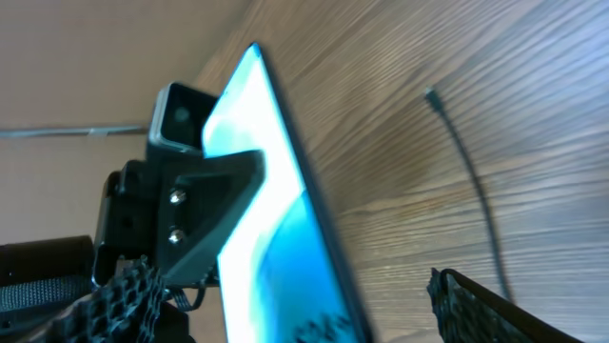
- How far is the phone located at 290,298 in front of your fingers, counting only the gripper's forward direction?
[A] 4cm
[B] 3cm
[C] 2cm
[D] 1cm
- D
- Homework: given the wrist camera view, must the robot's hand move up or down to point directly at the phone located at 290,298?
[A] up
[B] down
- B
